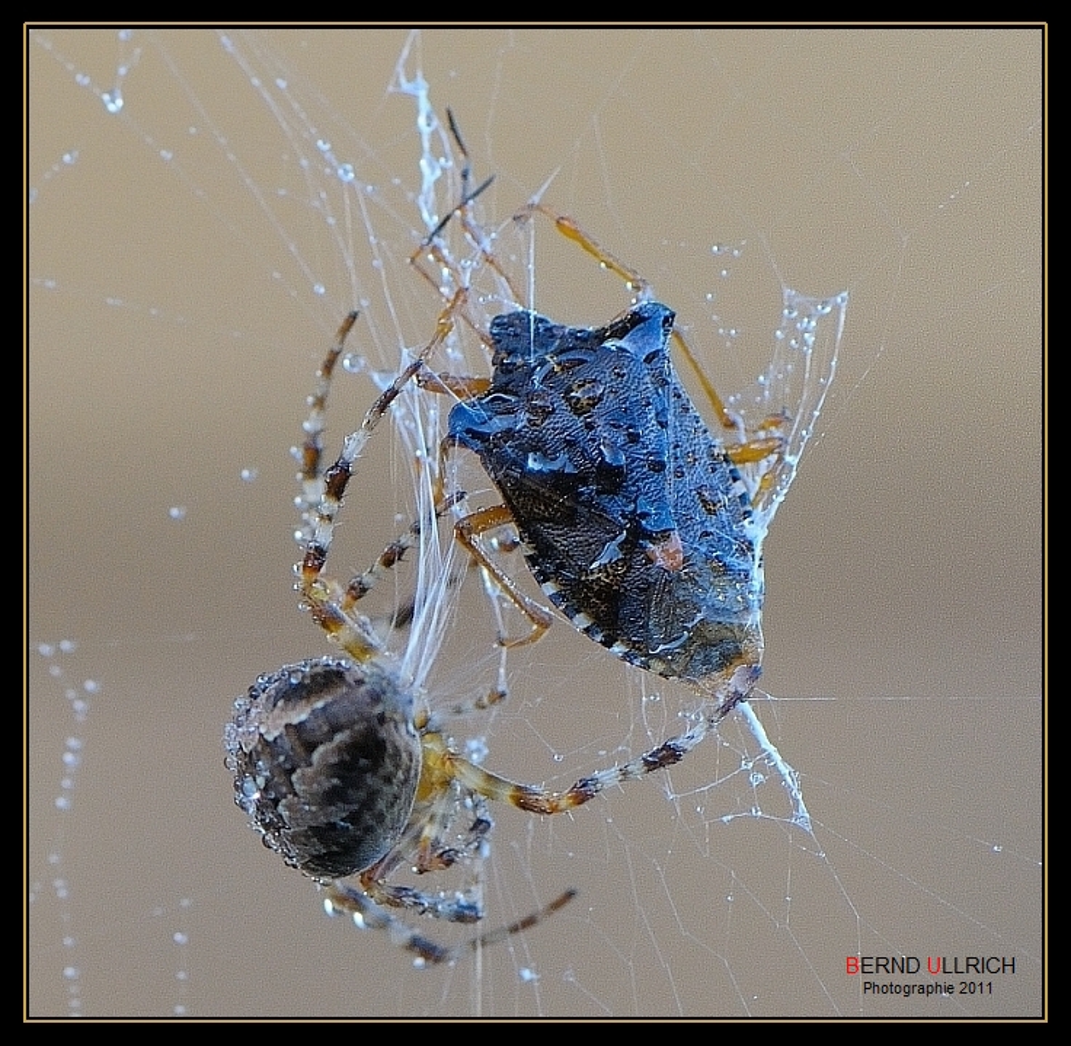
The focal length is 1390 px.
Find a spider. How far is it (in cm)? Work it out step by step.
Pixel: (376, 733)
Edges: (341, 326), (428, 960)
Span in the image = √((428 - 341)² + (960 - 326)²) = 640 px
True span ≈ 1.6 cm
Depth = focal length · true span / span in the image = 1390 · 1.6 / 640 = 3.5 cm
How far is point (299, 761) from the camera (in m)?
0.04
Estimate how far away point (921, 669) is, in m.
0.05
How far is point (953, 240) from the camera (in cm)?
4.2
